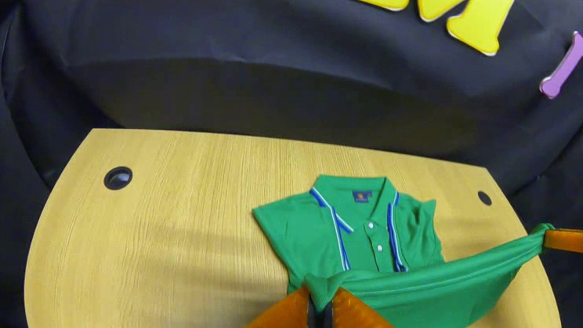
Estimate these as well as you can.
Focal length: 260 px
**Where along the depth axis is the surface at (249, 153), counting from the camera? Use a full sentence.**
The surface at (249, 153) has a depth from the camera of 47.9 centimetres.

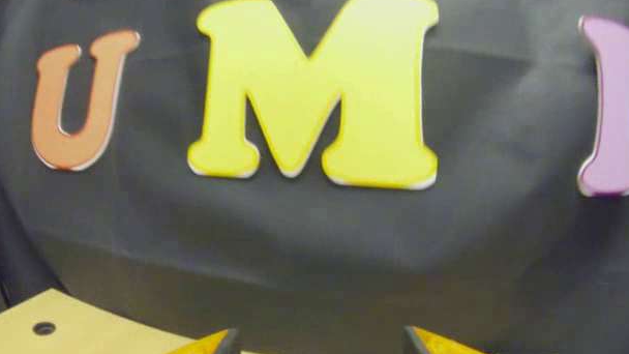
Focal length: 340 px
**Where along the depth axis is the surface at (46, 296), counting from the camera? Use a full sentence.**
The surface at (46, 296) has a depth from the camera of 54.1 centimetres.

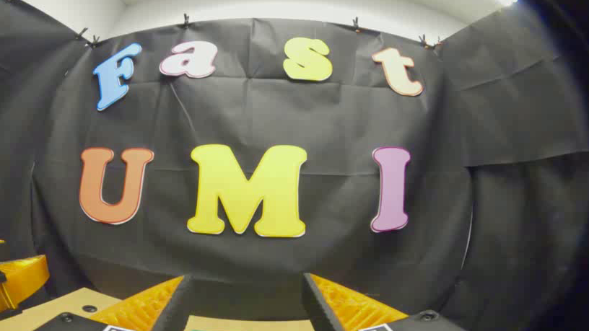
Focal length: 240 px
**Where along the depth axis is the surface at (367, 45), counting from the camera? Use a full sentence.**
The surface at (367, 45) has a depth from the camera of 95.6 centimetres.

